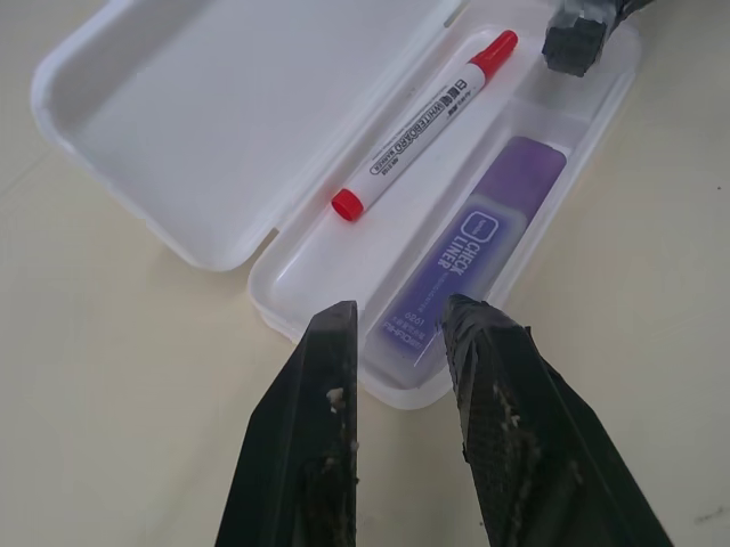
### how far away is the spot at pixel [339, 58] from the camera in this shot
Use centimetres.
19.9 centimetres

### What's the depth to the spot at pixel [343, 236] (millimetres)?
201 millimetres

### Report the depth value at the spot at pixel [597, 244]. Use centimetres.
18.3 centimetres

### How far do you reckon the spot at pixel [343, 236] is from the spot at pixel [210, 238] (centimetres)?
5.6 centimetres

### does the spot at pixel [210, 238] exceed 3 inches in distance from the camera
yes

